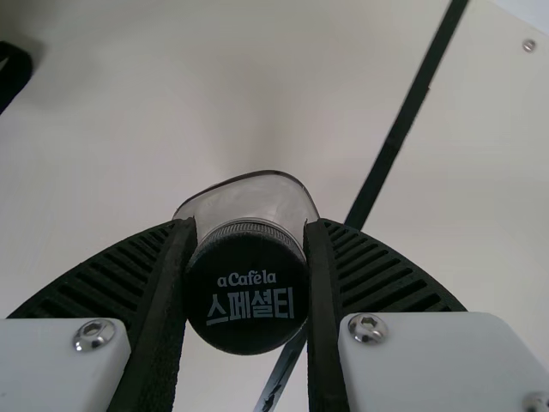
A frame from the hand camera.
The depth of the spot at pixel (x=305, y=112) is 33.5 centimeters.
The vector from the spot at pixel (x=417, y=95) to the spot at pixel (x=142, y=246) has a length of 33.2 centimeters.
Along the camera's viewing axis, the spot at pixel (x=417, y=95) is 34.5 centimeters out.
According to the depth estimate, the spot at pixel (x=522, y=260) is 35.1 centimeters from the camera.
